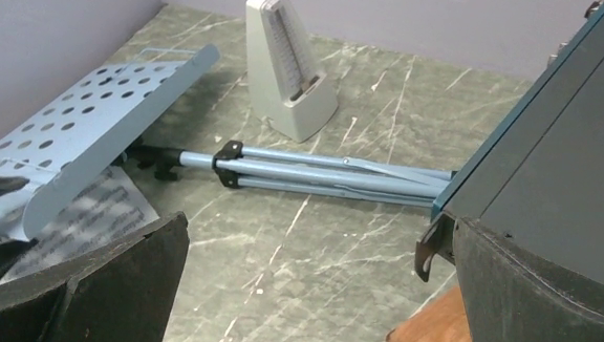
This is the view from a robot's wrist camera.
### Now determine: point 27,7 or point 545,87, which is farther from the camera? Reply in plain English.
In terms of distance to the camera, between point 27,7 and point 545,87 the larger belongs to point 27,7.

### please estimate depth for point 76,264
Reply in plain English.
The estimated depth of point 76,264 from the camera is 104 mm.

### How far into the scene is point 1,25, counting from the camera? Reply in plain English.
The estimated depth of point 1,25 from the camera is 729 mm.

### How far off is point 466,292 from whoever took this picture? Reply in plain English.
Along the camera's viewing axis, point 466,292 is 130 mm out.

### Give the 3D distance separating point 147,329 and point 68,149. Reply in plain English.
Measured in 3D, the distance from point 147,329 to point 68,149 is 564 mm.

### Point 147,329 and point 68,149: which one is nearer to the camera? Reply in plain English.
Of point 147,329 and point 68,149, the lower depth value goes to point 147,329.

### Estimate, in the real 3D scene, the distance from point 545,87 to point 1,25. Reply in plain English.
From point 545,87 to point 1,25 it is 793 mm.

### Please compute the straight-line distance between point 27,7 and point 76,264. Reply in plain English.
The actual distance between point 27,7 and point 76,264 is close to 806 mm.

